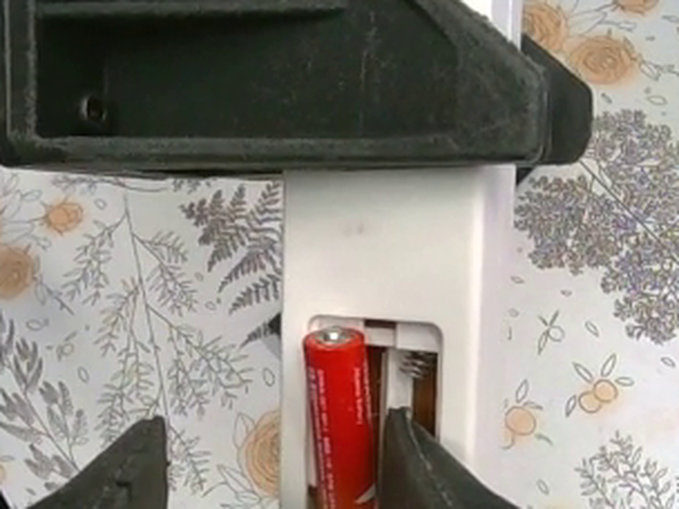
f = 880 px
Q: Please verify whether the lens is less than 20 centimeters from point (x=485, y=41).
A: yes
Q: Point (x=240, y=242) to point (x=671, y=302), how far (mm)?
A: 194 millimeters
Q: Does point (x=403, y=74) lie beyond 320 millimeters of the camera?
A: no
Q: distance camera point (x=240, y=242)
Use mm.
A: 422 millimeters
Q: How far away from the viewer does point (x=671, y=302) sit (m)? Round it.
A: 0.38 meters
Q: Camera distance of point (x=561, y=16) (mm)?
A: 449 millimeters
